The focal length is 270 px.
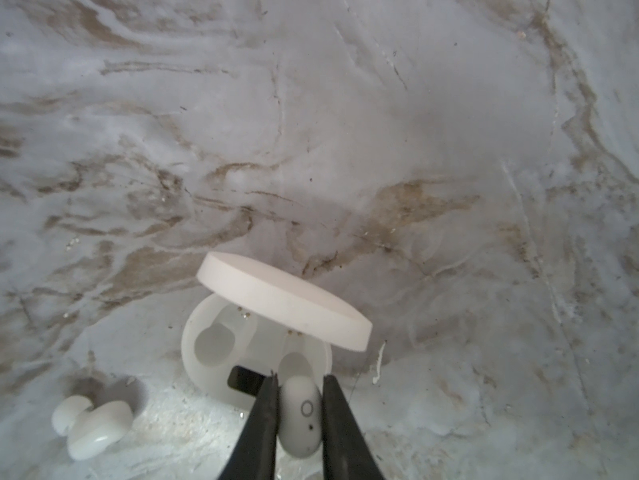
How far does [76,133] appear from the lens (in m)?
0.106

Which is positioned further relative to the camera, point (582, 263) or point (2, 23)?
point (582, 263)

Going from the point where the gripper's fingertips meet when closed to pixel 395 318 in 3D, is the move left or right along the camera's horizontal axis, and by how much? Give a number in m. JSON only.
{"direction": "right", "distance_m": 0.045}

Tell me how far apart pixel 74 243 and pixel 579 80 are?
271mm

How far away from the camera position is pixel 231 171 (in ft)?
0.394

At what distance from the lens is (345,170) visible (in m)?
0.132

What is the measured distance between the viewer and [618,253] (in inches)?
6.48

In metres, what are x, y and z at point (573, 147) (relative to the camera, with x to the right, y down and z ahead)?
(0.141, -0.049, 0.161)

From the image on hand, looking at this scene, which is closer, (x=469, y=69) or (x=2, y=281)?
(x=2, y=281)

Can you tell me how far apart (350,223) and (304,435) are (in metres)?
0.083

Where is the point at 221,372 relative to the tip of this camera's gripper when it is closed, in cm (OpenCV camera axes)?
(-2.9, -0.3, 0.4)

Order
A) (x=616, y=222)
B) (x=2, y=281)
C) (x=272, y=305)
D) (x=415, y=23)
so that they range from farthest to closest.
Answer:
1. (x=616, y=222)
2. (x=415, y=23)
3. (x=2, y=281)
4. (x=272, y=305)

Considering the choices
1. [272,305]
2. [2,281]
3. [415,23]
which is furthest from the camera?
[415,23]

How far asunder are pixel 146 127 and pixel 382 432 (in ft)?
0.560

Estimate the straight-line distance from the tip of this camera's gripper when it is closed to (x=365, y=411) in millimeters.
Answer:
53

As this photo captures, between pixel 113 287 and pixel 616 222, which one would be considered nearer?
pixel 113 287

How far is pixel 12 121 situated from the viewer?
101mm

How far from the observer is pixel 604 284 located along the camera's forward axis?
0.162 m

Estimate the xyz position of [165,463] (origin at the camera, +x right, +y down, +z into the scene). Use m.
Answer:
(-0.066, 0.089, 0.111)

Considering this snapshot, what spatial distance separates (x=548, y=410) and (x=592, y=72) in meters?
0.178

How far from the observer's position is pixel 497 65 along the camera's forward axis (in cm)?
15.2

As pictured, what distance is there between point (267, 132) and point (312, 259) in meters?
0.060

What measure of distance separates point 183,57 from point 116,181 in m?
0.060

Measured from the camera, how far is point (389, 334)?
134mm

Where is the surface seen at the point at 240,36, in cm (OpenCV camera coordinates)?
(-3.8, -8.9, 12.3)

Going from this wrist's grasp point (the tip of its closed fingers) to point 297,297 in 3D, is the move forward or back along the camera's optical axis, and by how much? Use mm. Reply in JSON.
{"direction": "back", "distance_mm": 22}

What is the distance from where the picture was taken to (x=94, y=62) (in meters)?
0.109
